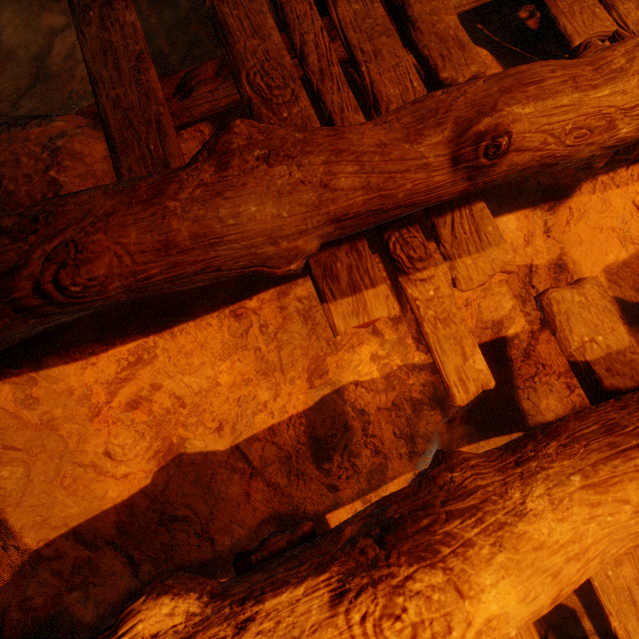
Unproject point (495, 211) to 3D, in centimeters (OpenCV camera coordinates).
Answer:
(89, -55, 162)

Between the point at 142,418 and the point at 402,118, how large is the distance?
4.79 feet

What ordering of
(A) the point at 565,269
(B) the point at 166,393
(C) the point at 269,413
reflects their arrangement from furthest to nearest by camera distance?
(A) the point at 565,269
(C) the point at 269,413
(B) the point at 166,393

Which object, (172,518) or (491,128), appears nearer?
(491,128)

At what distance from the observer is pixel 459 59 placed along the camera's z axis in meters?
1.36

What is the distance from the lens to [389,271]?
1562 millimetres

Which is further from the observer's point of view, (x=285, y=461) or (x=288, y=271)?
(x=285, y=461)

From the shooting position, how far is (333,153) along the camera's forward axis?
2.97 feet

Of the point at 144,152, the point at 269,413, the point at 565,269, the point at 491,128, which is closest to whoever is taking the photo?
the point at 491,128

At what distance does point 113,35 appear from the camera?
126cm

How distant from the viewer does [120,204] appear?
2.70ft

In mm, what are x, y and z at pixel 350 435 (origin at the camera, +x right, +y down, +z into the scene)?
(153, 567, 1558)

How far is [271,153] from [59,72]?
1.94m

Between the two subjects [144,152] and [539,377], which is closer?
[144,152]

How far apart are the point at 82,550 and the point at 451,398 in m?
1.53

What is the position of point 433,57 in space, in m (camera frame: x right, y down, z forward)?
(0.48, -1.11, 1.35)

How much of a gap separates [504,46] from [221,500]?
2.88 m

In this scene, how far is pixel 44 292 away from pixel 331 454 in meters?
1.27

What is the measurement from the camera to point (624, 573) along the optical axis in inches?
40.4

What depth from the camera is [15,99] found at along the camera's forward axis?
5.83 ft

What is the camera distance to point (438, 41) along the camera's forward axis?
1.37m

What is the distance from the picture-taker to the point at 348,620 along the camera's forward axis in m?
0.63

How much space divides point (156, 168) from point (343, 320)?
87cm
